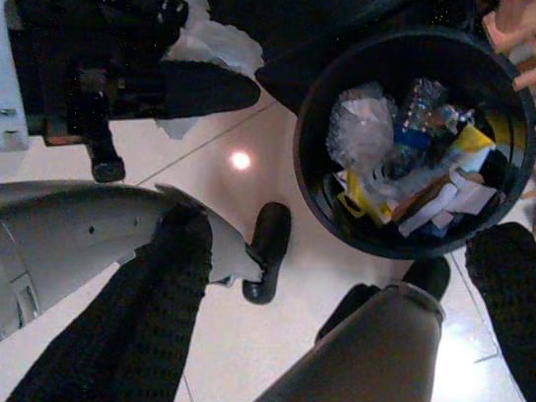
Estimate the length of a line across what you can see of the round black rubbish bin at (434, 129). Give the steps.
True size ≈ 25.7 cm
Edges: (310, 208), (513, 79)
Size in the image = √((513 - 310)² + (208 - 79)²) = 241 px
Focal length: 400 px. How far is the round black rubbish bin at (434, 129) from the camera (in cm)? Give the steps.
Depth = focal length · true size / size in the image = 400 · 25.7 / 241 = 42.7 cm
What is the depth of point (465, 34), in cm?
40.6
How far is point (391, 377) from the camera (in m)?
0.17
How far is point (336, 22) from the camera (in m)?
0.46
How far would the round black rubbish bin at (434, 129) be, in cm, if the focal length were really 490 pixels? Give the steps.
Depth = focal length · true size / size in the image = 490 · 25.7 / 241 = 52.3 cm
